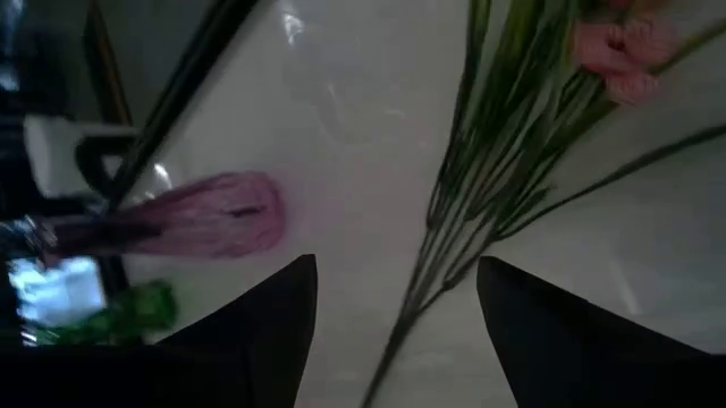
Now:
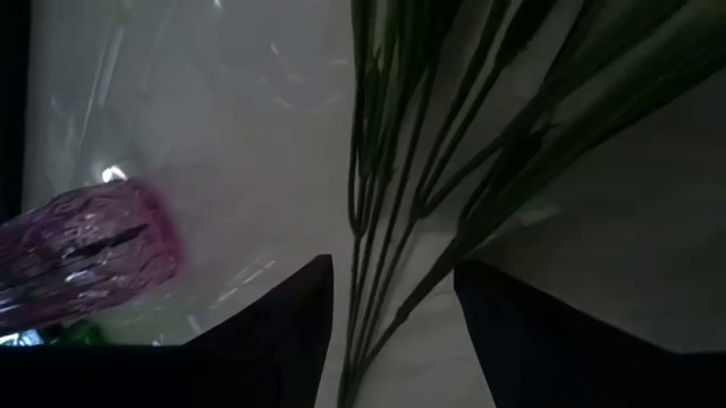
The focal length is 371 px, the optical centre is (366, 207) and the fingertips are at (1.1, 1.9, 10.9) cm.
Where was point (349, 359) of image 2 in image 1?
[403, 315]
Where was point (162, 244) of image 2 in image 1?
[275, 221]
